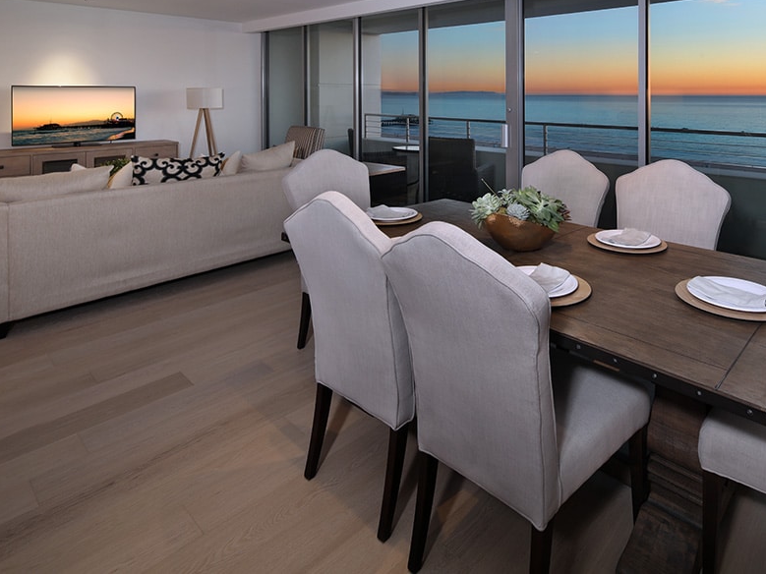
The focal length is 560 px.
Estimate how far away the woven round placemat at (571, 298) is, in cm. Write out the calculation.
Edges: (555, 308), (584, 279)
Actual size ~ 11.5 cm
Size in the image = sqrt((584 - 555)**2 + (308 - 279)**2) = 41 px
Distance from the camera = focal length * actual size / size in the image = 560 * 11.5 / 41 = 157.1 cm
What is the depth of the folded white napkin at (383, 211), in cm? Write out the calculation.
Edges: (367, 212), (398, 213)
Actual size ~ 14.4 cm
Size in the image = sqrt((398 - 367)**2 + (213 - 212)**2) = 31 px
Distance from the camera = focal length * actual size / size in the image = 560 * 14.4 / 31 = 260.1 cm
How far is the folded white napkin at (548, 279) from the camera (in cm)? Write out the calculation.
Edges: (539, 264), (566, 288)
Actual size ~ 10.8 cm
Size in the image = sqrt((566 - 539)**2 + (288 - 264)**2) = 36 px
Distance from the camera = focal length * actual size / size in the image = 560 * 10.8 / 36 = 168.0 cm
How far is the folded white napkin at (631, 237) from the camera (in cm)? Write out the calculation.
Edges: (611, 237), (650, 237)
Actual size ~ 15.0 cm
Size in the image = 650 - 611 = 39 px
Distance from the camera = focal length * actual size / size in the image = 560 * 15.0 / 39 = 215.4 cm
